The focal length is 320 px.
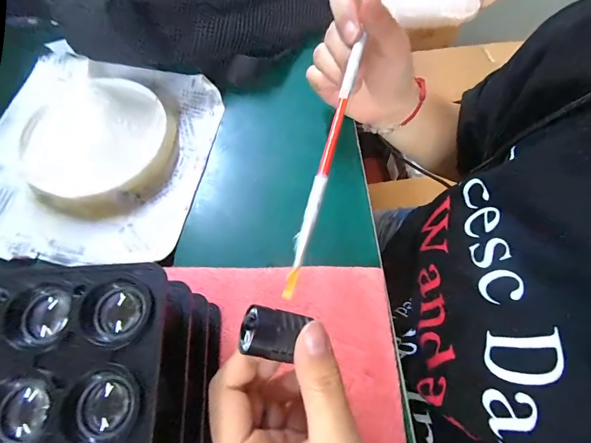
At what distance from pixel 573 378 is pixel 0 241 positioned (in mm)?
389

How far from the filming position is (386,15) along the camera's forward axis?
205 mm

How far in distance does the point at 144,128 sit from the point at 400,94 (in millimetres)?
225

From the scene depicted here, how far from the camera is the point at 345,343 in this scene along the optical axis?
0.716 ft

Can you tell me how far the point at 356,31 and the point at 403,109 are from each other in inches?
4.19

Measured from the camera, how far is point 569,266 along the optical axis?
19.2cm

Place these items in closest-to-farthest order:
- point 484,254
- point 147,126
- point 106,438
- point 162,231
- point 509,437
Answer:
point 106,438
point 509,437
point 484,254
point 162,231
point 147,126

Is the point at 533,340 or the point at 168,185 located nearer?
the point at 533,340

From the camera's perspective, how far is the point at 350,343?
21.9cm

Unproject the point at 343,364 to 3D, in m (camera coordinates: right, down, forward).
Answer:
(0.032, 0.095, 0.214)

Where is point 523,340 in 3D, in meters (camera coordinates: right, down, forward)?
(0.140, 0.073, 0.198)

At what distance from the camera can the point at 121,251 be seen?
0.25 metres

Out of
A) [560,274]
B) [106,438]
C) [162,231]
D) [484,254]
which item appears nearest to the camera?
[106,438]

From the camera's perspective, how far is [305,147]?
0.32m

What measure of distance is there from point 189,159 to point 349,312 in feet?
0.60

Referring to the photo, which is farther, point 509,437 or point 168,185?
point 168,185

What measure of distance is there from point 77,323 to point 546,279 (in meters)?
0.25

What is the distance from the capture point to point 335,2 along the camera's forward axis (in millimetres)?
221

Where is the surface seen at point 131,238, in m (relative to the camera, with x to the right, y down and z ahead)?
(-0.128, 0.014, 0.252)

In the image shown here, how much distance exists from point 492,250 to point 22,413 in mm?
262

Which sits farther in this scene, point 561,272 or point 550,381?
point 561,272

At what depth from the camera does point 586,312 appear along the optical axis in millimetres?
181

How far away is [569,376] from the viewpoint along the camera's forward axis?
0.17 meters
